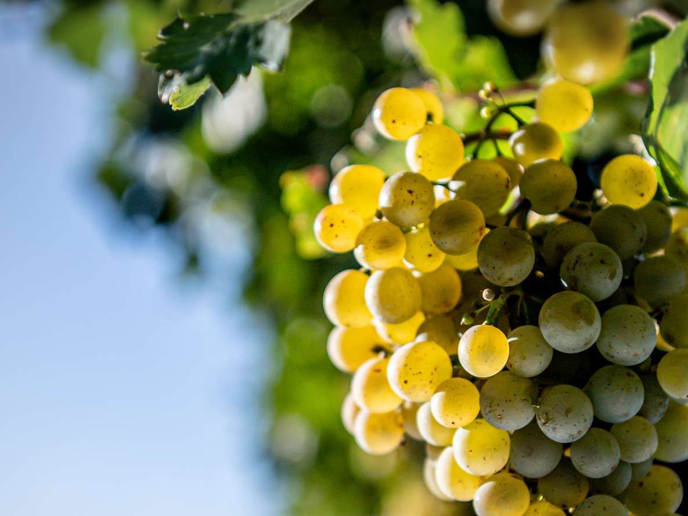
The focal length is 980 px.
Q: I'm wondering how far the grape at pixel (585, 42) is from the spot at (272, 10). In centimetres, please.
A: I get 9.8 centimetres.
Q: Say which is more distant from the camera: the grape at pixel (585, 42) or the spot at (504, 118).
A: That's the spot at (504, 118).
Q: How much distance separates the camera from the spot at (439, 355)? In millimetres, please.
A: Looks like 238 millimetres.
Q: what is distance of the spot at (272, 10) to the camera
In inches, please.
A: It's 9.8 inches away.
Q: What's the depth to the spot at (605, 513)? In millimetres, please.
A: Close to 225 millimetres.
